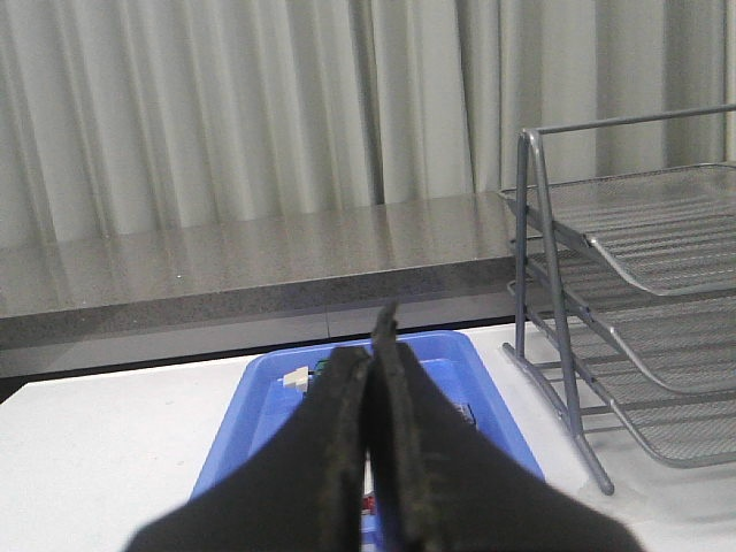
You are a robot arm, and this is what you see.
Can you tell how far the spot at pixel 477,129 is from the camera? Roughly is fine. About 131 centimeters
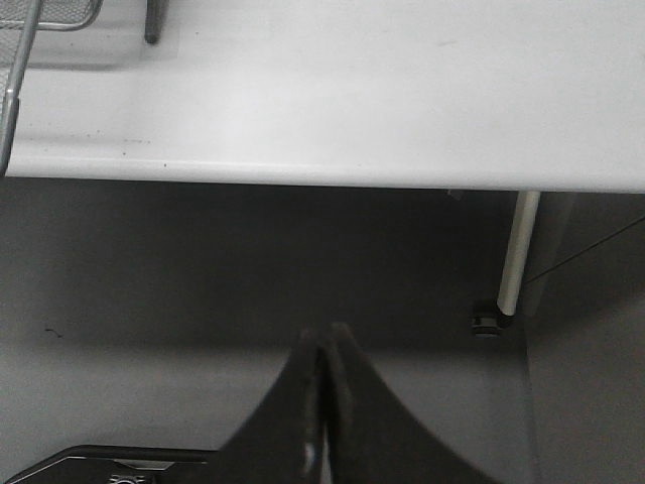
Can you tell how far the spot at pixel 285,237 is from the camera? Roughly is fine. About 115 centimeters
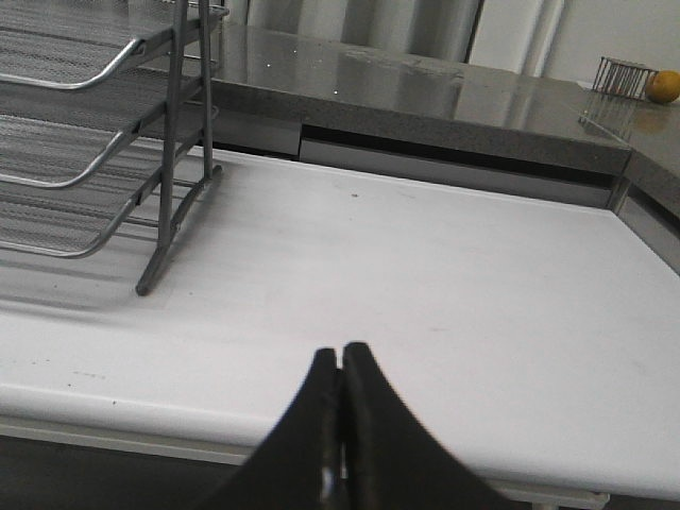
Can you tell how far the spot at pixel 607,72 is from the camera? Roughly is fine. About 119 centimeters
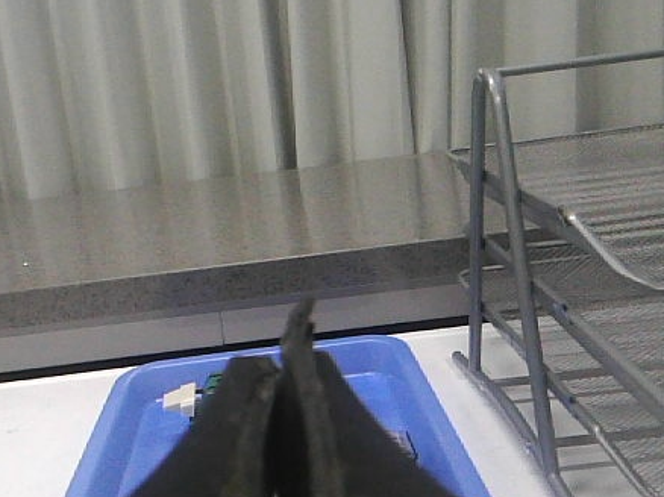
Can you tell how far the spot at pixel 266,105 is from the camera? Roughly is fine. About 129 centimeters
